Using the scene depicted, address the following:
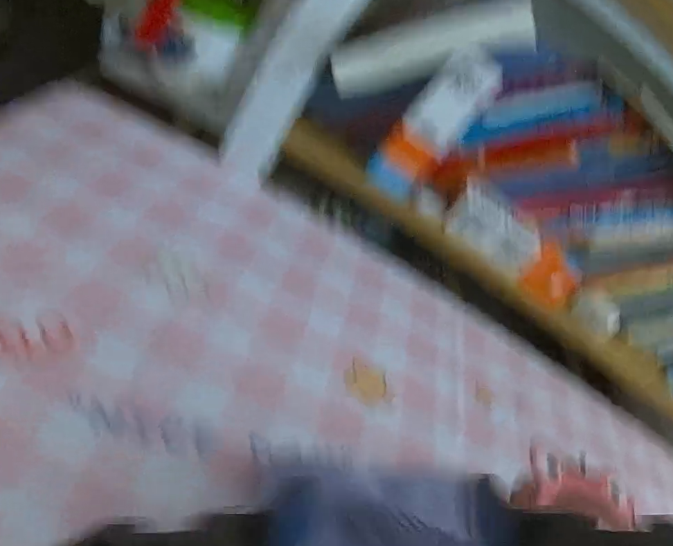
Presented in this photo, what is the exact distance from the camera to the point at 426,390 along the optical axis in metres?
0.35

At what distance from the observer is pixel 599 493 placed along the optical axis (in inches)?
14.26

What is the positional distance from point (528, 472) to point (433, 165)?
0.949 ft

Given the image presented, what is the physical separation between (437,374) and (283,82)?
25.6 cm

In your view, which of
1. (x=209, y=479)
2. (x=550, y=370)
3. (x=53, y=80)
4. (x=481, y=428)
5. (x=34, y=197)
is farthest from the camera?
(x=550, y=370)

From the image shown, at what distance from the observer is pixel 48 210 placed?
293mm

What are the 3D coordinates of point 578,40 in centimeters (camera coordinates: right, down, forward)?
(28.5, -30.2, 54.7)

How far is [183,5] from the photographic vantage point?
431mm

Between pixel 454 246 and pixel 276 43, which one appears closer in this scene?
pixel 276 43

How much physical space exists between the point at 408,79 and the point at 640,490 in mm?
439

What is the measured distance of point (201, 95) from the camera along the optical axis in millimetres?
476

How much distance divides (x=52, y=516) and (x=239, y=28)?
1.391ft

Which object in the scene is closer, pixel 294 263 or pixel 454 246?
pixel 294 263

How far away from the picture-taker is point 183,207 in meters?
0.36

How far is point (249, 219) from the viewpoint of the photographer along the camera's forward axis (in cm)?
39.1

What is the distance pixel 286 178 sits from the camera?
483 mm

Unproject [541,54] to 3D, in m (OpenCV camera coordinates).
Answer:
(0.178, -0.208, 0.420)
